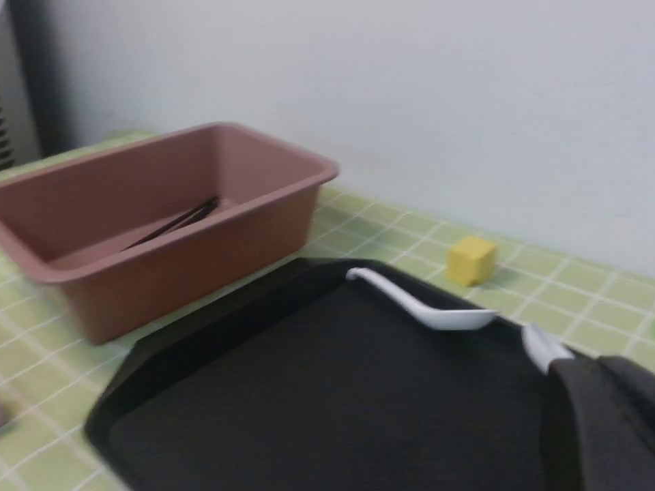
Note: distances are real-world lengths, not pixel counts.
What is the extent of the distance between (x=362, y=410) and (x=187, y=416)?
127 millimetres

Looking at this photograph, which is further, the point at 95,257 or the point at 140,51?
the point at 140,51

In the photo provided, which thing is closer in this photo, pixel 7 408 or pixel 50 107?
pixel 7 408

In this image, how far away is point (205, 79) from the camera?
0.877 metres

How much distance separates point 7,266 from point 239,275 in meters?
0.253

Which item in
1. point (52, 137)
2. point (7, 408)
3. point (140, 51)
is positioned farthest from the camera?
point (52, 137)

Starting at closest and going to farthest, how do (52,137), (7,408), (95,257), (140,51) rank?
(7,408) → (95,257) → (140,51) → (52,137)

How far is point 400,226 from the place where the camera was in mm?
694

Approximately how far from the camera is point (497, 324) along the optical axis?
0.501m

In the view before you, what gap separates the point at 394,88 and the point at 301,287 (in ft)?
0.867

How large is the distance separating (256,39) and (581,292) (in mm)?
493

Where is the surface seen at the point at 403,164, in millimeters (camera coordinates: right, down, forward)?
(89, -96, 726)

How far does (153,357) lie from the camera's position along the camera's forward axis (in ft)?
1.571

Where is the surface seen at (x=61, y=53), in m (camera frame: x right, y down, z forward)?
(-0.460, -0.332, 1.078)

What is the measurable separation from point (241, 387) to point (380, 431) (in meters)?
0.114

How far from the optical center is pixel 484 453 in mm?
401

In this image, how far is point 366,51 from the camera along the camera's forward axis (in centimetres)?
69.2

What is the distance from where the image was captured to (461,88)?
2.098ft

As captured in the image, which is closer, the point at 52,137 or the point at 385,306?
the point at 385,306

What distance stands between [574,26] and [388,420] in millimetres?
380

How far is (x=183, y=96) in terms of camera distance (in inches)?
36.33

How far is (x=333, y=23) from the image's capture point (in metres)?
0.701

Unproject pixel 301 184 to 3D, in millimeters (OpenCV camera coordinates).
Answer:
(-24, -57, 580)
